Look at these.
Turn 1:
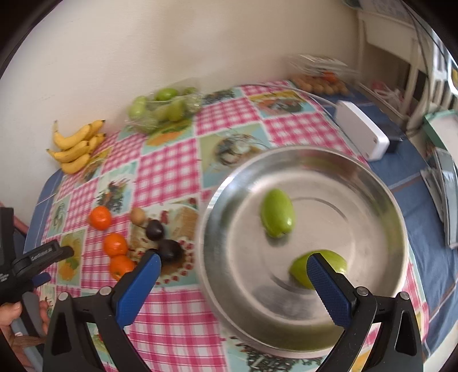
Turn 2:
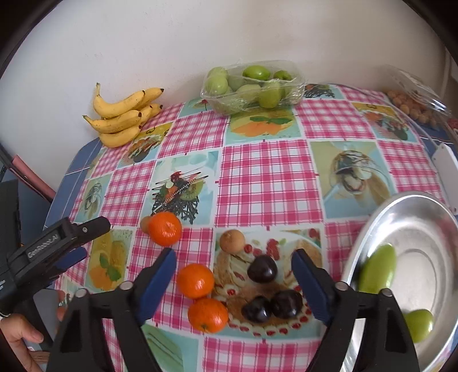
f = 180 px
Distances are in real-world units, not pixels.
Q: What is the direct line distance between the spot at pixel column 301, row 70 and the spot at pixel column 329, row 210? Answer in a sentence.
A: The vector from the spot at pixel column 301, row 70 to the spot at pixel column 329, row 210 has a length of 32.7 centimetres.
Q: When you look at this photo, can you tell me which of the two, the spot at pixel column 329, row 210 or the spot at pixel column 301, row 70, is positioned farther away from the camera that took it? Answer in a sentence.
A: Of the spot at pixel column 329, row 210 and the spot at pixel column 301, row 70, the more remote from the camera is the spot at pixel column 301, row 70.
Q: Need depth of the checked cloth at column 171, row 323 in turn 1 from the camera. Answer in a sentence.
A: The distance between the lens and the checked cloth at column 171, row 323 in turn 1 is 15.7 centimetres.
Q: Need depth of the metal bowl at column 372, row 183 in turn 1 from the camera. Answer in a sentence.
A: The estimated depth of the metal bowl at column 372, row 183 in turn 1 from the camera is 16.7 centimetres.
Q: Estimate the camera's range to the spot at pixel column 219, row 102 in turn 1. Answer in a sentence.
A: The depth of the spot at pixel column 219, row 102 in turn 1 is 37.8 centimetres.
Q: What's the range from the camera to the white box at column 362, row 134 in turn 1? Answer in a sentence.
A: The z-distance from the camera to the white box at column 362, row 134 in turn 1 is 20.9 centimetres.
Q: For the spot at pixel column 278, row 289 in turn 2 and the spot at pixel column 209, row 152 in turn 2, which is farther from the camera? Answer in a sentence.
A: Looking at the spot at pixel column 278, row 289 in turn 2 and the spot at pixel column 209, row 152 in turn 2, the one further back is the spot at pixel column 209, row 152 in turn 2.
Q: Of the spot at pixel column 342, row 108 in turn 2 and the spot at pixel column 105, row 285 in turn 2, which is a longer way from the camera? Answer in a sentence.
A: Comparing the spot at pixel column 342, row 108 in turn 2 with the spot at pixel column 105, row 285 in turn 2, the object at greater depth is the spot at pixel column 342, row 108 in turn 2.
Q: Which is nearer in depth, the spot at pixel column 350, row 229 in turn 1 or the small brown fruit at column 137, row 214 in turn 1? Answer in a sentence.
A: Out of the spot at pixel column 350, row 229 in turn 1 and the small brown fruit at column 137, row 214 in turn 1, closest to the camera is the spot at pixel column 350, row 229 in turn 1.
